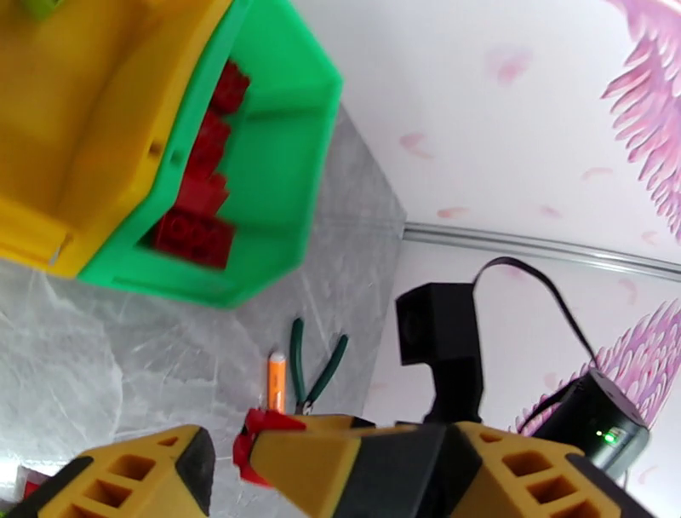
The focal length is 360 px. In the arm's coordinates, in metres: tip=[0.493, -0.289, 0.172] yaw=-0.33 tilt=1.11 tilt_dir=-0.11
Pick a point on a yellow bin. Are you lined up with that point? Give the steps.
Yellow bin: at (95, 76)
Where the gripper would land if it went straight down: (75, 316)
Offset right in the picture ≈ 0.022 m
Offset up in the picture ≈ 0.132 m
Picture right, in the arm's axes = (cos(yaw), sin(yaw)) = (cos(-0.33), sin(-0.33)) = (0.946, -0.324)
Picture up, in the arm's axes = (-sin(yaw), cos(yaw)) = (0.324, 0.946)
Move = offset right × picture right + offset up × picture up = 0.022 × (0.946, -0.324) + 0.132 × (0.324, 0.946) = (0.064, 0.118) m
Target = tip + move = (0.493, -0.289) + (0.064, 0.118) = (0.557, -0.171) m
Length of the move = √(0.064² + 0.118²) = 0.134 m
Lined up (within 0.02 m)? 0.134 ≥ 0.02, so no
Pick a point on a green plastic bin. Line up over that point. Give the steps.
Green plastic bin: at (282, 126)
Where the gripper would land if it went straight down: (75, 316)
Offset right in the picture ≈ 0.151 m
Offset up in the picture ≈ 0.101 m
Picture right, in the arm's axes = (cos(yaw), sin(yaw)) = (cos(-0.33), sin(-0.33)) = (0.946, -0.324)
Picture up, in the arm's axes = (-sin(yaw), cos(yaw)) = (0.324, 0.946)
Move = offset right × picture right + offset up × picture up = 0.151 × (0.946, -0.324) + 0.101 × (0.324, 0.946) = (0.176, 0.047) m
Target = tip + move = (0.493, -0.289) + (0.176, 0.047) = (0.669, -0.242) m
Length of the move = √(0.176² + 0.047²) = 0.182 m
Lined up already (within 0.02 m)? 0.182 ≥ 0.02, so no
